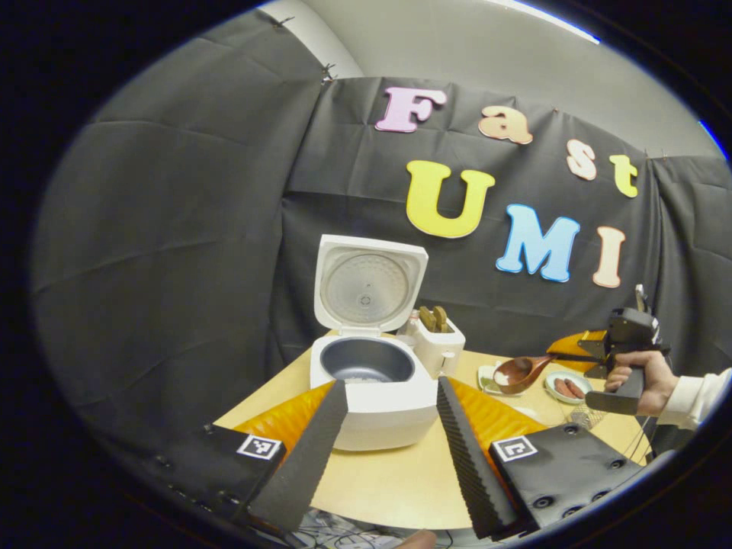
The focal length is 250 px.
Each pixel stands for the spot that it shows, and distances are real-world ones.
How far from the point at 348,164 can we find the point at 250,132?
0.240m

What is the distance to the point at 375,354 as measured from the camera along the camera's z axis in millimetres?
286

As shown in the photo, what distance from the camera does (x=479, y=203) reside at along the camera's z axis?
43.8 centimetres

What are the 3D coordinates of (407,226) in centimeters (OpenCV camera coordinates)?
(8.5, -11.4, 49.5)

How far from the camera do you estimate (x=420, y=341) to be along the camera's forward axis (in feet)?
1.099

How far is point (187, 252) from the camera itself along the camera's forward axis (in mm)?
351

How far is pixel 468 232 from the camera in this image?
1.503 ft

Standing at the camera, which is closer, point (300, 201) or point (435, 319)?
point (435, 319)

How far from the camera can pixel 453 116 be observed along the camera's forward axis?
1.343 ft

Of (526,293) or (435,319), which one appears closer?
(435,319)

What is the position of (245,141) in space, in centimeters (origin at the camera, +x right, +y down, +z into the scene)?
(-25.2, -30.2, 37.8)

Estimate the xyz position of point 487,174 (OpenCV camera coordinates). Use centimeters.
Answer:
(24.6, -24.0, 42.2)

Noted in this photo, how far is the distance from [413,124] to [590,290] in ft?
2.038

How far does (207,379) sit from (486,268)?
68.8 centimetres

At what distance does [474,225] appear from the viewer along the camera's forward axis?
1.482 feet

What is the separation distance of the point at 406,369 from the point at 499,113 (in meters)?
0.608

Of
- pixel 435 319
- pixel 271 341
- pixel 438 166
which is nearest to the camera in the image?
pixel 435 319

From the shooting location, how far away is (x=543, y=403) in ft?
0.915

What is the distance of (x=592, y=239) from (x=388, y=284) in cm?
52.2

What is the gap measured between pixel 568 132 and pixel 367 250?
0.606 m

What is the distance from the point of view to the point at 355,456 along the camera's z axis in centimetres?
19.7

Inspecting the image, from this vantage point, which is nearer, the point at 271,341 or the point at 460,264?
the point at 460,264

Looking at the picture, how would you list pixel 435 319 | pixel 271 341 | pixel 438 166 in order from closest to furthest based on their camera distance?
1. pixel 435 319
2. pixel 438 166
3. pixel 271 341
